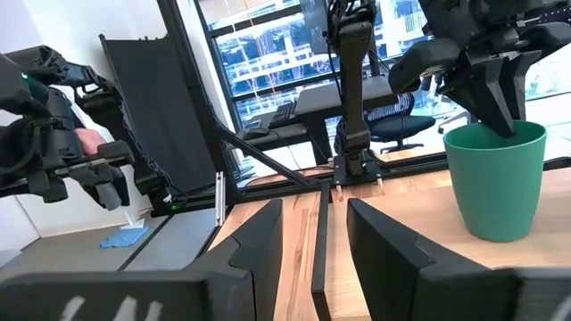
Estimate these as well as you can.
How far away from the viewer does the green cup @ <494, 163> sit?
approx. 234 millimeters
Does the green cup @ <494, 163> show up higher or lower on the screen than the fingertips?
higher
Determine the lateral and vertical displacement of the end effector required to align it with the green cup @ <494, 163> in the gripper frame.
right: 154 millimeters, down: 28 millimeters
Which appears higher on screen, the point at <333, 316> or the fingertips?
the fingertips
